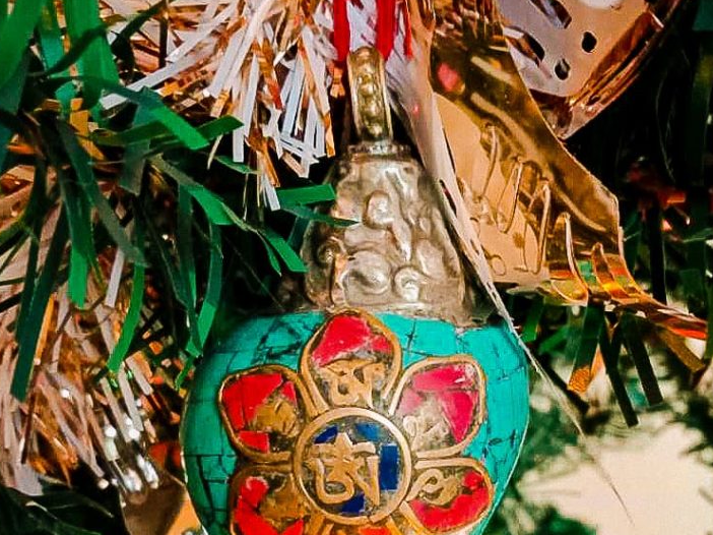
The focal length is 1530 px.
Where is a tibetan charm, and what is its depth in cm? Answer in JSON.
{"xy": [364, 468], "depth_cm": 16.3}
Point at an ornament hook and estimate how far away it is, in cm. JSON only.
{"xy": [369, 97], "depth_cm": 16.9}
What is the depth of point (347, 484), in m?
0.16
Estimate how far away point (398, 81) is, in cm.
17.0
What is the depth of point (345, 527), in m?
0.17
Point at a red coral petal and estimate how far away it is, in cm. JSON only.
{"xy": [446, 397], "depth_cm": 16.6}
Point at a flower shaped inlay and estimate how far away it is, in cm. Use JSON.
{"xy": [354, 455], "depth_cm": 16.3}
